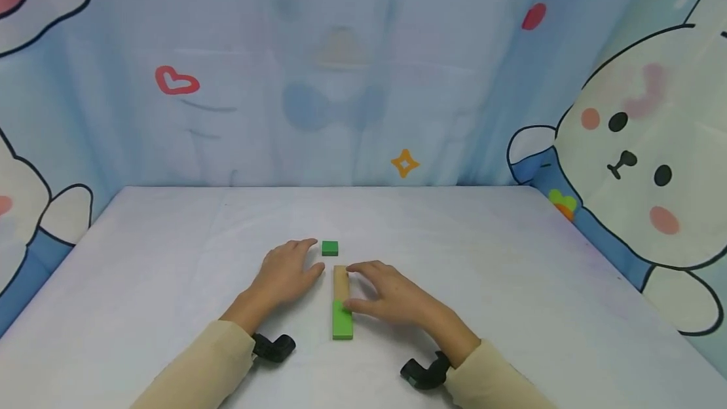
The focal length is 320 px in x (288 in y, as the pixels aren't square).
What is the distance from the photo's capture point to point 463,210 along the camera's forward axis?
0.743 meters

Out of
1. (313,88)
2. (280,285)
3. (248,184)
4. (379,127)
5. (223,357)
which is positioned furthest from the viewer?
(248,184)

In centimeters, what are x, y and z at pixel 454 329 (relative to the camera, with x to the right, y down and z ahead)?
(11.2, 17.2, 40.7)

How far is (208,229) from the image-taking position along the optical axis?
613mm

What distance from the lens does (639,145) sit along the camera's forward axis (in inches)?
23.73

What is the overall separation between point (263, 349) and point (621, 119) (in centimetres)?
77.2

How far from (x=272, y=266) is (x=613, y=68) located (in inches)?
30.70

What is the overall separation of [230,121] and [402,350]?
0.548 m

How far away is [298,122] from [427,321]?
0.471 meters

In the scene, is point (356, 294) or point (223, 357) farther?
point (356, 294)

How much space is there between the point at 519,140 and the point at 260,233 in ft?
2.095

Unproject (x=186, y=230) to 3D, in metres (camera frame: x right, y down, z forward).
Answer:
(-0.338, 0.055, 0.606)

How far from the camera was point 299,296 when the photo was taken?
0.485 meters

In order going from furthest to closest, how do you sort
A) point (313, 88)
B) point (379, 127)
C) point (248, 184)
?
point (248, 184)
point (379, 127)
point (313, 88)

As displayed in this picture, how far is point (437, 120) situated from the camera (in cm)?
69.0

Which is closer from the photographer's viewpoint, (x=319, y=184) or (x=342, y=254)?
(x=342, y=254)

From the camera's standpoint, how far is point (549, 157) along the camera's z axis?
2.660ft

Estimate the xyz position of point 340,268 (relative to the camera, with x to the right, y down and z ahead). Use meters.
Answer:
(-0.041, 0.125, 0.565)

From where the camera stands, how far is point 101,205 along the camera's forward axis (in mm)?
629

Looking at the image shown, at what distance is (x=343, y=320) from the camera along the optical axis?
0.487 metres

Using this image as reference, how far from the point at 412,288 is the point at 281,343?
0.196m

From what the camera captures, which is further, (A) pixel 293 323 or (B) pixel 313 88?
(B) pixel 313 88

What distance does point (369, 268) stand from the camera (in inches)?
19.64
